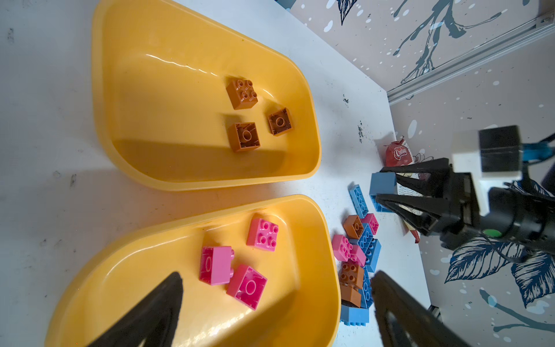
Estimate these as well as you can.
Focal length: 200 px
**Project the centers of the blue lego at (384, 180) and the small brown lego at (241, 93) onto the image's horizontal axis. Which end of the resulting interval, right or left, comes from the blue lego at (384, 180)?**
right

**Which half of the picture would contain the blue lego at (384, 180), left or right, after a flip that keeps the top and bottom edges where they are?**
left

